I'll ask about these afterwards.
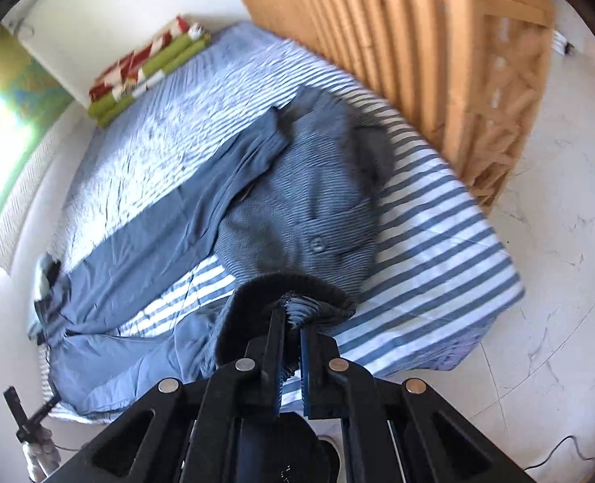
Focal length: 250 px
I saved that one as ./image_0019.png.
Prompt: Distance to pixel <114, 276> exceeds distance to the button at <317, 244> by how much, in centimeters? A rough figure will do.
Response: around 15 centimeters

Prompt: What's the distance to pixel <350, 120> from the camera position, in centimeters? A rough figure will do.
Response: around 26 centimeters

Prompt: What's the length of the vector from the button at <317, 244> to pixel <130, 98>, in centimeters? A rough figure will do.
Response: around 155 centimeters

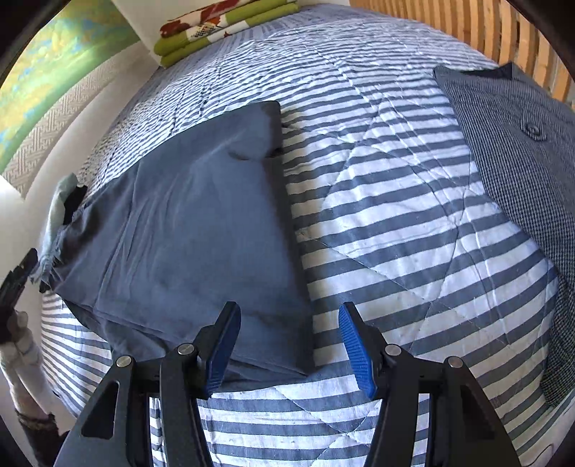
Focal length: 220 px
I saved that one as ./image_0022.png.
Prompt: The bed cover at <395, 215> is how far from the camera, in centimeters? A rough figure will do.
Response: around 14 centimeters

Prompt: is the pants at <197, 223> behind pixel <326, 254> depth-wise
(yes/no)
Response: yes

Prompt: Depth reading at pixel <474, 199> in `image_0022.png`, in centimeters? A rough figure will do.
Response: around 13 centimeters

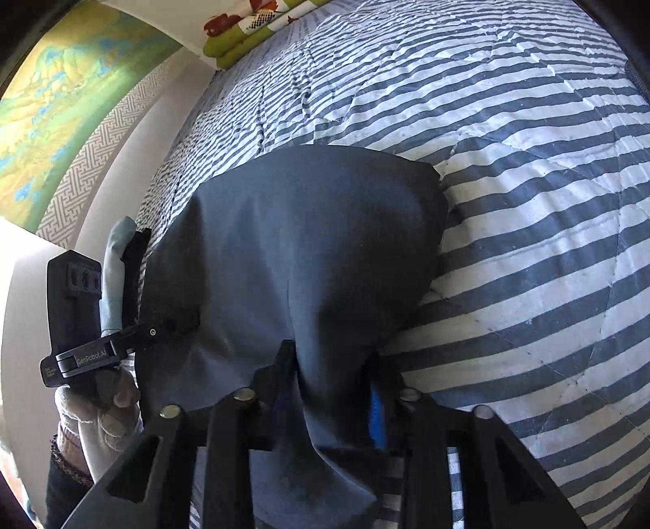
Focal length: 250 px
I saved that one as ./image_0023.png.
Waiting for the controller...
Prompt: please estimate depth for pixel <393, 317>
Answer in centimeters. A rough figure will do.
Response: around 10 centimeters

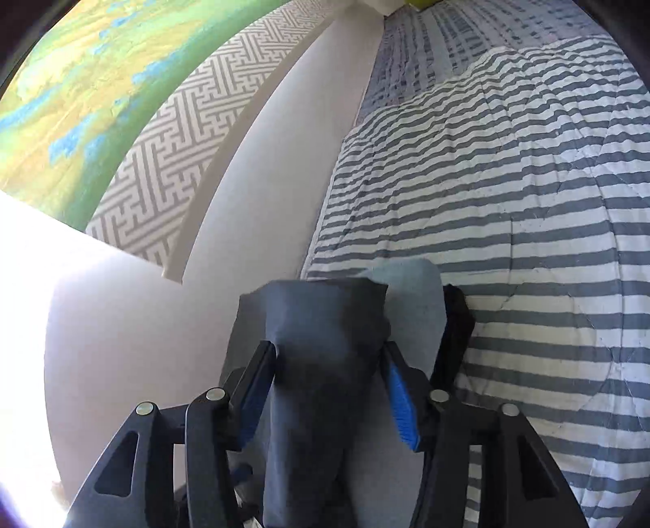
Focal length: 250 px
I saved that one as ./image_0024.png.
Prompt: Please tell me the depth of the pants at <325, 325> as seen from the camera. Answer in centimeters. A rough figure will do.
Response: around 10 centimeters

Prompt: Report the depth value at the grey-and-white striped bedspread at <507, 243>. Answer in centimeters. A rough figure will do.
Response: around 15 centimeters

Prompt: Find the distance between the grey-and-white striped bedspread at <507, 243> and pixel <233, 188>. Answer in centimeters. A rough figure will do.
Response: around 36 centimeters

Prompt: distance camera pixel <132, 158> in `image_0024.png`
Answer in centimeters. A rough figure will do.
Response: around 24 centimeters

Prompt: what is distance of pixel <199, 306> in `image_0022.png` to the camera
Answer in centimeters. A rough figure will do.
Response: around 15 centimeters

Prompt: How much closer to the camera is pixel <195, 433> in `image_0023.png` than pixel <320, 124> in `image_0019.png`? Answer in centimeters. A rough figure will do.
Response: 20 centimeters

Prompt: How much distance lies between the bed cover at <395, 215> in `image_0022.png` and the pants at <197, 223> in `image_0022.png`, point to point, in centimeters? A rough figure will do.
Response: around 16 centimeters

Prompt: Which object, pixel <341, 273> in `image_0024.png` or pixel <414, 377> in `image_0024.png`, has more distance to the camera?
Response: pixel <341, 273> in `image_0024.png`

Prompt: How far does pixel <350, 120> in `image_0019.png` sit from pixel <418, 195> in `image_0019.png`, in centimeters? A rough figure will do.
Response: around 12 centimeters

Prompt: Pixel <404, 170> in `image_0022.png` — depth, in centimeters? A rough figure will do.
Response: around 15 centimeters

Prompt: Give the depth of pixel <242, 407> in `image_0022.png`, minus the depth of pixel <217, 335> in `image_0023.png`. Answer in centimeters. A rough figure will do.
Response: -4 centimeters

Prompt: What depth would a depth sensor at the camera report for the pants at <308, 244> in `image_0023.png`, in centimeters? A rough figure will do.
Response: around 11 centimeters

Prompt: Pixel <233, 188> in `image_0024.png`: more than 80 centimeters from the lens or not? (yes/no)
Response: no

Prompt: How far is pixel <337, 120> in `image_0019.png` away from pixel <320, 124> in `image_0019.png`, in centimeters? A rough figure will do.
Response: around 2 centimeters

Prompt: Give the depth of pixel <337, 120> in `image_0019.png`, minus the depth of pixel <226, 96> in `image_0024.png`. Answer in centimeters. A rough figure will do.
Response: -5 centimeters

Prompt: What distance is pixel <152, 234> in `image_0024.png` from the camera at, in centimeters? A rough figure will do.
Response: around 26 centimeters

